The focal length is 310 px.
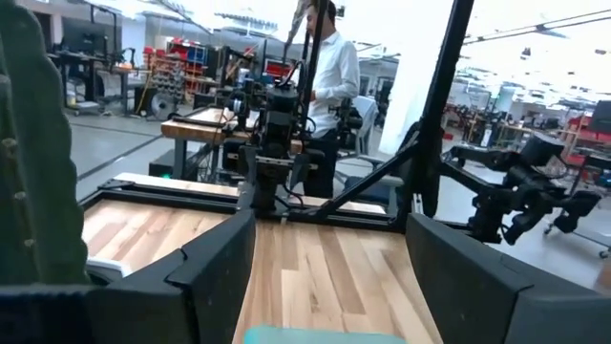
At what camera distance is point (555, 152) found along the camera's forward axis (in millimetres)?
729

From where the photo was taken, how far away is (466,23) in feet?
2.138

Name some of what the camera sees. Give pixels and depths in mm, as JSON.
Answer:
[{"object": "workbench", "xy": [206, 124], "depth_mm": 1941}]

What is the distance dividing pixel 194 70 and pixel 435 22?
11.624 feet

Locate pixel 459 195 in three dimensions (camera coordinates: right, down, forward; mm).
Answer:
(2035, 275, 4125)

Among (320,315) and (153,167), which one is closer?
(320,315)

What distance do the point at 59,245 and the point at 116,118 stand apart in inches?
246.66

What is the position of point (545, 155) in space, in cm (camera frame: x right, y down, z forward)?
(57.9, -4.8, 74.5)

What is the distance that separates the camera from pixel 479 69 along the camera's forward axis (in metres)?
5.028

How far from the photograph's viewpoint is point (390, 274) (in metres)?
0.614

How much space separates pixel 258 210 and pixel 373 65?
15.891 feet

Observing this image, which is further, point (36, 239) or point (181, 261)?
point (36, 239)

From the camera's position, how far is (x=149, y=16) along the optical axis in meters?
4.693

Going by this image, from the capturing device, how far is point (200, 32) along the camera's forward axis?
4.719 meters

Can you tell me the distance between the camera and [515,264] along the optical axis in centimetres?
6.9

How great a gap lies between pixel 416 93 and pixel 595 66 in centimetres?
261.9

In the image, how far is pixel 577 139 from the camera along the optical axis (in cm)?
428.4

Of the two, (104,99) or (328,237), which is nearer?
(328,237)
